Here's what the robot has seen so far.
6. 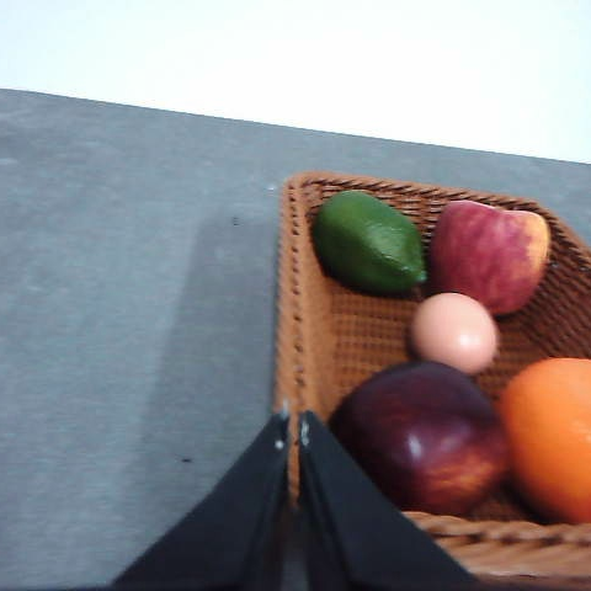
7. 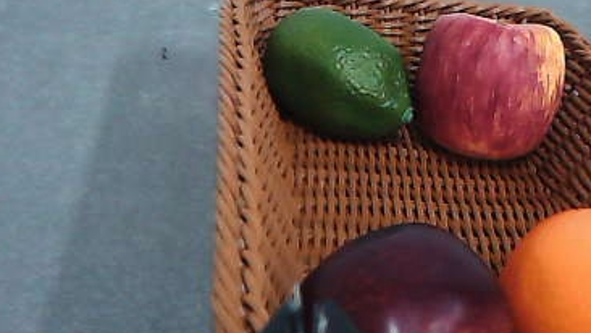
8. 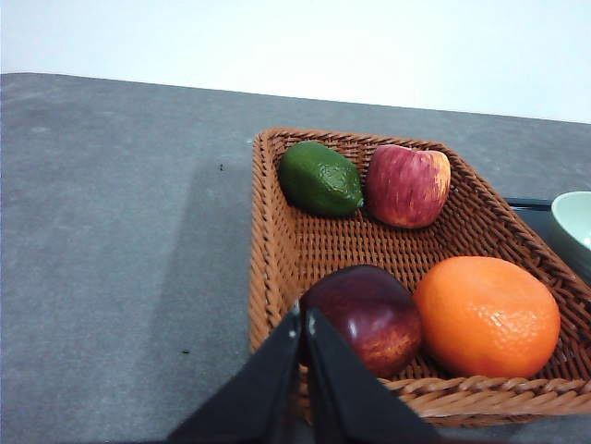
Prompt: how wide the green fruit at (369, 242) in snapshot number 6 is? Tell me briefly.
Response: Probably around 5.9 centimeters.

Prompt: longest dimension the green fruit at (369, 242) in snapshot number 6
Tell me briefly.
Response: Approximately 8.3 centimeters.

